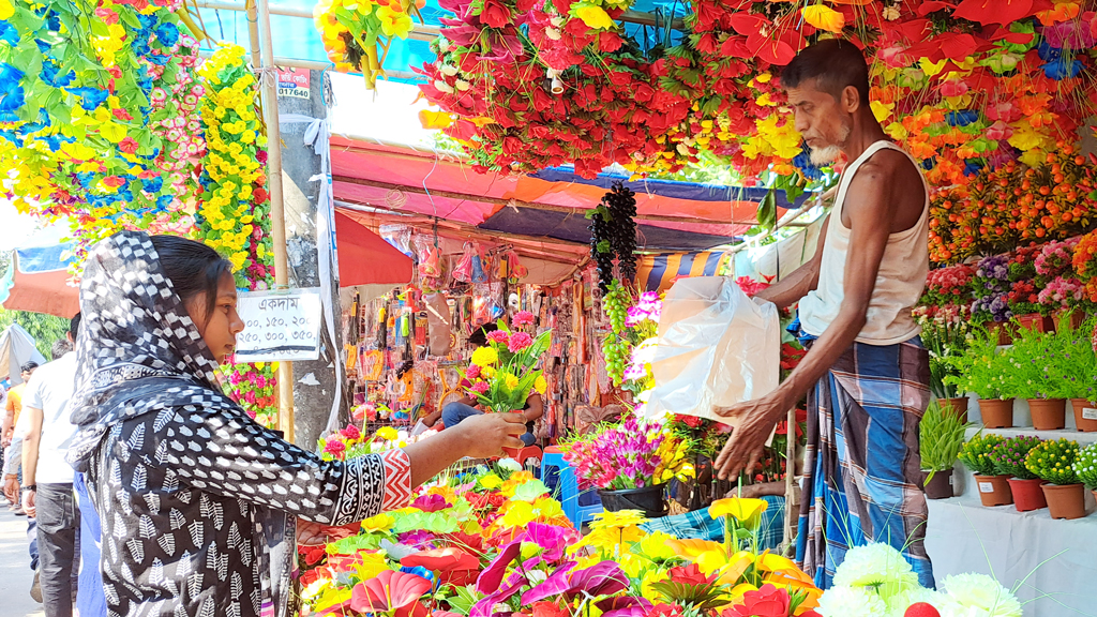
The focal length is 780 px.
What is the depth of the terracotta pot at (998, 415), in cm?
422.7
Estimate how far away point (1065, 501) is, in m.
3.309
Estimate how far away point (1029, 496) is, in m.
3.576
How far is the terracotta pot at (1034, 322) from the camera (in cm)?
408.2
